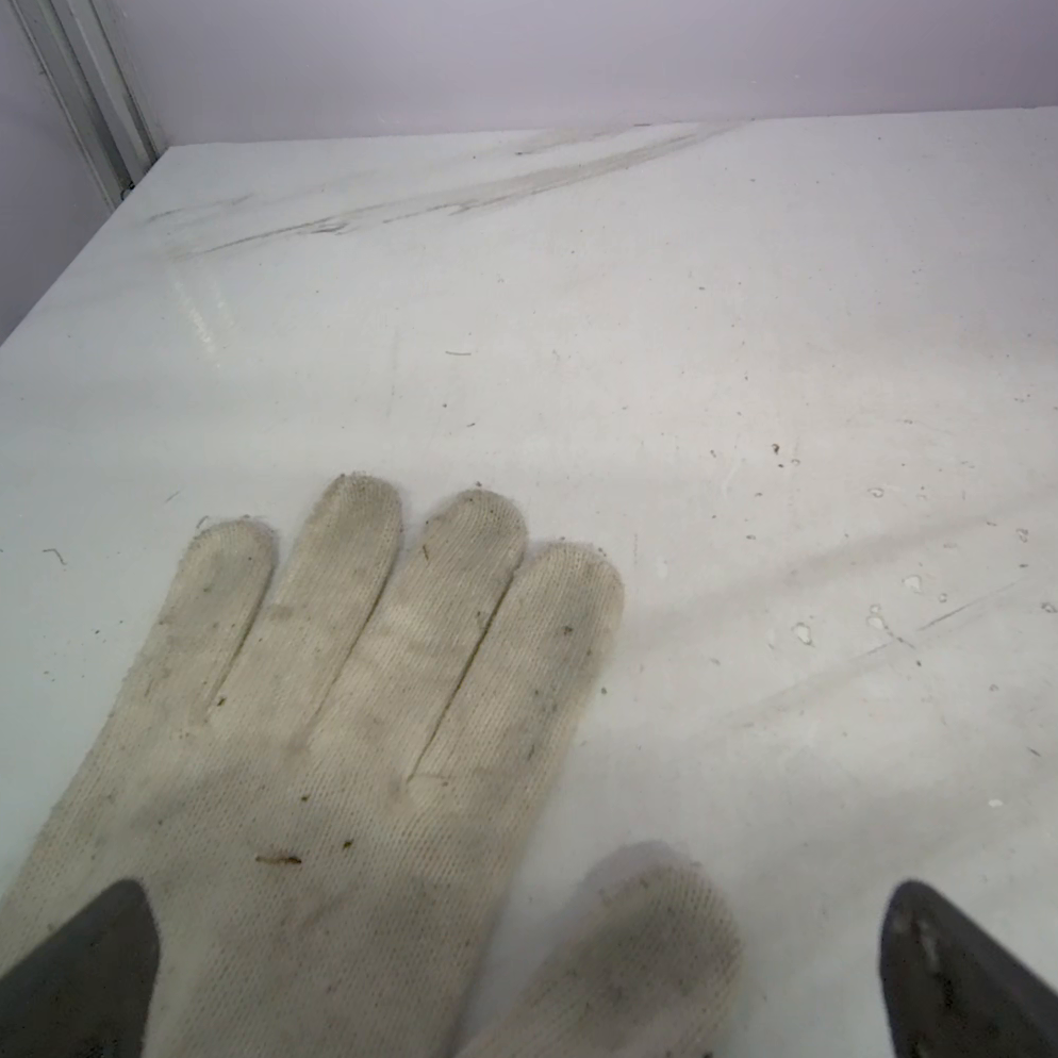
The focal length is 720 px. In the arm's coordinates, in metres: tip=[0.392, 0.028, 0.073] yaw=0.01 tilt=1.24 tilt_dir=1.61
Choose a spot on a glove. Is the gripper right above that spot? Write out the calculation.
Glove: pixel (340, 773)
Going straight down, the gripper lands at: (545, 1019)
Error right in the picture ≈ -0.046 m
Error up in the picture ≈ 0.045 m
Picture right, in the arm's axes = (cos(yaw), sin(yaw)) = (cos(0.01), sin(0.01)) = (1.000, 0.010)
Picture up, in the arm's axes = (-sin(yaw), cos(yaw)) = (-0.010, 1.000)
Move = error right × picture right + error up × picture up = -0.046 × (1.000, 0.010) + 0.045 × (-0.010, 1.000) = (-0.046, 0.045) m
Goal = tip + move = (0.392, 0.028) + (-0.046, 0.045) = (0.346, 0.073) m
Distance to move = √((-0.046)² + 0.045²) = 0.064 m
Lined up (within 0.02 m)? 0.064 ≥ 0.02, so no
